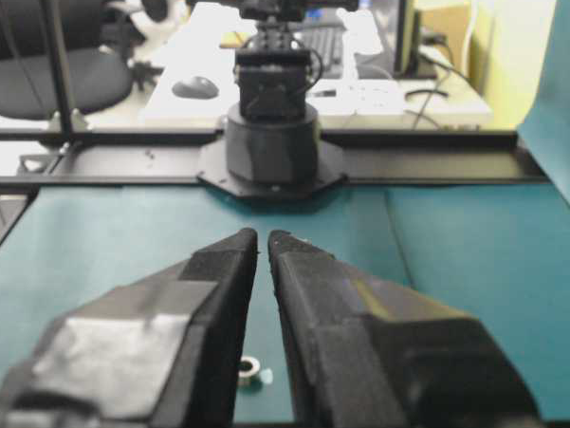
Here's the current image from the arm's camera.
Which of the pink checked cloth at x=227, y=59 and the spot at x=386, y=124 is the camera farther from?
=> pink checked cloth not found
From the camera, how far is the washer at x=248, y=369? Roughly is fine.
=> 20 inches
